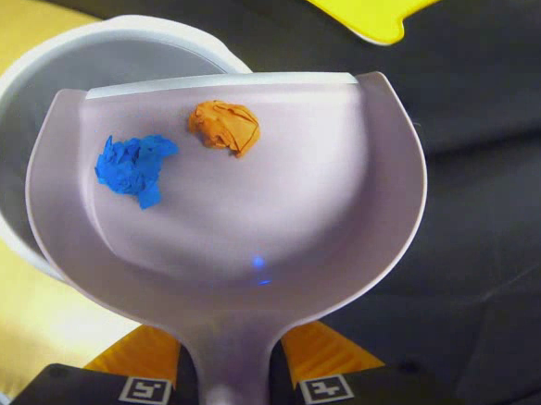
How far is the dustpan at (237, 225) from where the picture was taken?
Roughly 151 mm
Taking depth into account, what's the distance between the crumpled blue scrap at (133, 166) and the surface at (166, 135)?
Roughly 26 mm
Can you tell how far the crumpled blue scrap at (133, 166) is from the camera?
Roughly 141 mm
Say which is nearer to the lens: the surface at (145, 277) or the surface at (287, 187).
The surface at (145, 277)
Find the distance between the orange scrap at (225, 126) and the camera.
Roughly 143 mm
